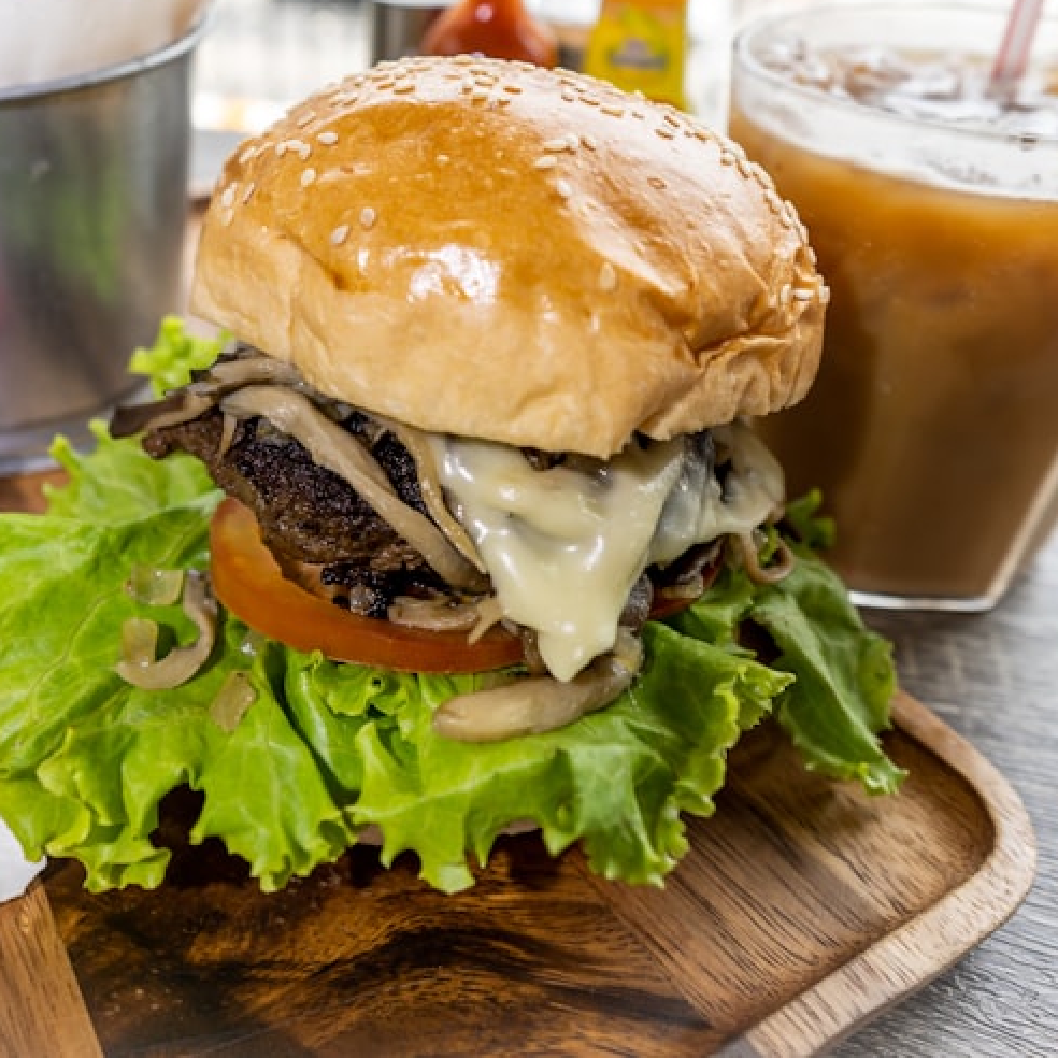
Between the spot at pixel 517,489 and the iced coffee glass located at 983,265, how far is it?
0.094 m
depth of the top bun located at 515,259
0.206 m
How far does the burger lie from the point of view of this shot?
0.225 m
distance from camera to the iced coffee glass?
0.246 m
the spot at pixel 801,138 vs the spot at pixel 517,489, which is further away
the spot at pixel 801,138
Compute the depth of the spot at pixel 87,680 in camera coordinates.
0.239 m
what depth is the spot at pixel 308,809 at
0.222 m
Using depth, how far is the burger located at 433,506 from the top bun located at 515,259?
0.044 m
